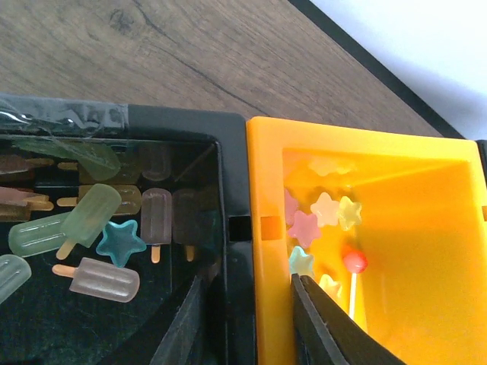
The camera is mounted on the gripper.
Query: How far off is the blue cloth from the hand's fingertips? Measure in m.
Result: Can't see any blue cloth.
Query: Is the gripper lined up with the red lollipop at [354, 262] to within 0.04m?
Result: Nope.
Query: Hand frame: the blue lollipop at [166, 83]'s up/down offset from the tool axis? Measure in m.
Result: No blue lollipop in this image.
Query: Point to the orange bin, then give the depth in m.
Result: [262, 175], 0.09m
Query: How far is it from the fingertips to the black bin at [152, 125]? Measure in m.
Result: 0.06m.
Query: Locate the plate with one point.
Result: Can't see any plate.
